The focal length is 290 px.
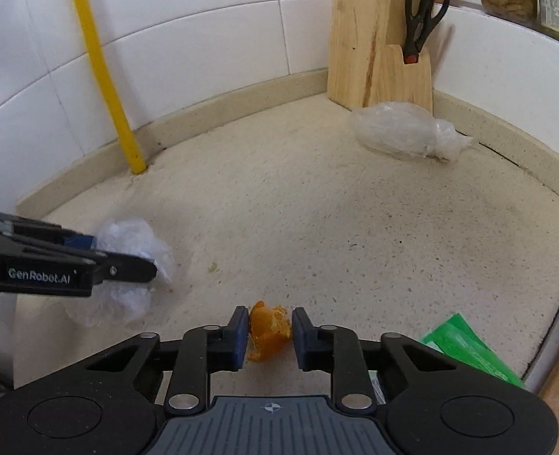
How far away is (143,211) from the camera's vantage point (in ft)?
0.98

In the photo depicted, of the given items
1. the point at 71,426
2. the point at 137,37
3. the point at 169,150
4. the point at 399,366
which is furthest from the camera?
the point at 169,150

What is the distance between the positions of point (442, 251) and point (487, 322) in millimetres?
71

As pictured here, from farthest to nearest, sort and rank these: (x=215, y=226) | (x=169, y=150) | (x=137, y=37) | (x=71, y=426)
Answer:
(x=169, y=150)
(x=137, y=37)
(x=215, y=226)
(x=71, y=426)

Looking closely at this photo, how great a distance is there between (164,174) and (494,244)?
370 mm

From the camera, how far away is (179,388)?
58mm

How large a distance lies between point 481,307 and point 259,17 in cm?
46.4

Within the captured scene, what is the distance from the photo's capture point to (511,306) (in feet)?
0.54

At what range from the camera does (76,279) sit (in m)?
0.12

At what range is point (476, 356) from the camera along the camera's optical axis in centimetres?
14.3

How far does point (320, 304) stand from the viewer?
0.20 meters

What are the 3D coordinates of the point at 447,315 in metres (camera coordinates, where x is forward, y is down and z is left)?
(0.172, 0.058, -0.116)

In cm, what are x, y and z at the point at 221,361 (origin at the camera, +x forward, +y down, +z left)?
(8.3, 4.1, 1.8)

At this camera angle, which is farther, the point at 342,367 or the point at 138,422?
the point at 342,367

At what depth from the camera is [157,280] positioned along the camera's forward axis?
22.0 cm

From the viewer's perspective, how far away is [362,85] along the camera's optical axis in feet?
1.21

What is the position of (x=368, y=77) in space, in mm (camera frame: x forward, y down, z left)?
(355, -207, -122)

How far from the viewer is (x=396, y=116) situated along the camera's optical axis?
0.974 feet

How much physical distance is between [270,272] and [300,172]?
134 mm

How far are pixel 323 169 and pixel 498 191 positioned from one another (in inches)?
7.97

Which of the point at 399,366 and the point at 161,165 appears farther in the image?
the point at 161,165

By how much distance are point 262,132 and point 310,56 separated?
7.70 inches

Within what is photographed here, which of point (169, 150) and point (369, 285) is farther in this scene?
point (169, 150)
